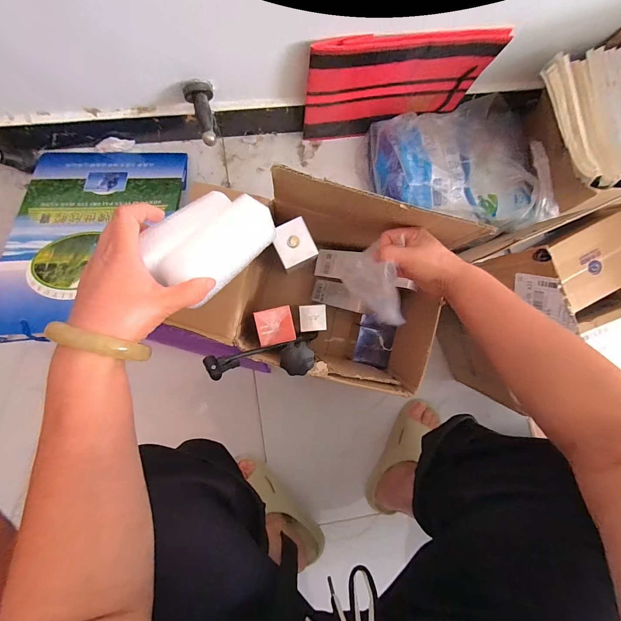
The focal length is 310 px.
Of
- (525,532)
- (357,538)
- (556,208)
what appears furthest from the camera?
(357,538)

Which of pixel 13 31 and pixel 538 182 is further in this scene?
pixel 538 182

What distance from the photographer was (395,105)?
0.543 m

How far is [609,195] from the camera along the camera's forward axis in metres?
0.468

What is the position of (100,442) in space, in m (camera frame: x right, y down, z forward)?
(-0.155, 0.098, 0.230)

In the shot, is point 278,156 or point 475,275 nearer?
point 475,275

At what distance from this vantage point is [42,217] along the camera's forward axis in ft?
1.662

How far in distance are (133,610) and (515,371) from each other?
36.8cm

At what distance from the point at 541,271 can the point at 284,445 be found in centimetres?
53.6

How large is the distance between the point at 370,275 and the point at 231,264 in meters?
0.172

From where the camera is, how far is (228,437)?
619 mm

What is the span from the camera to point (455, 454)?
1.365 ft

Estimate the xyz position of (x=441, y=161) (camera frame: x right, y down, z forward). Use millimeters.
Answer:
(233, -266, 556)

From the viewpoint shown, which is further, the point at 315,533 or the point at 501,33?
the point at 315,533

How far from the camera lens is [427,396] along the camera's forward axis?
2.194ft

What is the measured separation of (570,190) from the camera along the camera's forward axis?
1.679 ft

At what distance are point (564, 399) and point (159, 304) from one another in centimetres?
34.4

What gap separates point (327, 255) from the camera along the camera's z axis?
572mm

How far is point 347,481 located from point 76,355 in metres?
0.588

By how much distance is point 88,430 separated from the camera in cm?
22.6

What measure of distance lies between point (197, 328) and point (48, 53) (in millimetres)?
410

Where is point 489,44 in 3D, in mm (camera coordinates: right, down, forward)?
(252, -375, 441)

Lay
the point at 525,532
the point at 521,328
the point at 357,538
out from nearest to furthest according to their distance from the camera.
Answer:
the point at 521,328, the point at 525,532, the point at 357,538
